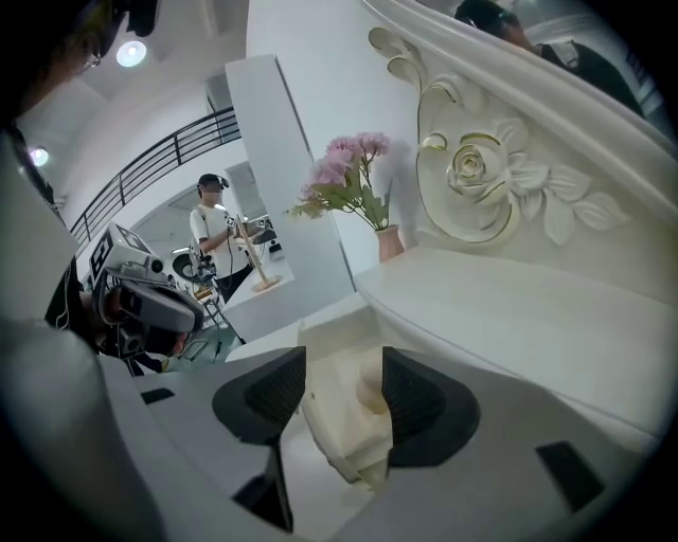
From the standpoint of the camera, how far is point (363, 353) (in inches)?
7.71

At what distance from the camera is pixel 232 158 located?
6.849 feet

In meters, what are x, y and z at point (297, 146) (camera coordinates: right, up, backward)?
(-0.174, 0.513, -0.550)

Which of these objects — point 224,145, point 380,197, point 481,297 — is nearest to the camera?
point 481,297

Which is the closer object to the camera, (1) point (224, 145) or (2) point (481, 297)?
(2) point (481, 297)

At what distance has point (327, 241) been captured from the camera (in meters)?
0.690

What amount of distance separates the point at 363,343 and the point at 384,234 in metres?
0.189

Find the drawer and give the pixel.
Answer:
(328, 423)

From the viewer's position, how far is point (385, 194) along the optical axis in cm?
25.7

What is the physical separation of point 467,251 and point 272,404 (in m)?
0.233

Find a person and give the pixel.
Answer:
(217, 238)

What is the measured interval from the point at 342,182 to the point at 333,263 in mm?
517

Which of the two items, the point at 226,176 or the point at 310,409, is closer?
the point at 310,409

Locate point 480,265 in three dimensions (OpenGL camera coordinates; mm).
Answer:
(151, 7, -139)

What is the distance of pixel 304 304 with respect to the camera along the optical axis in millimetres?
722

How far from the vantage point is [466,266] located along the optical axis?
0.487 feet

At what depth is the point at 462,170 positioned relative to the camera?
116mm

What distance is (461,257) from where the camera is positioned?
0.551 feet

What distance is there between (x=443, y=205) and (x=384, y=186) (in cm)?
12.0
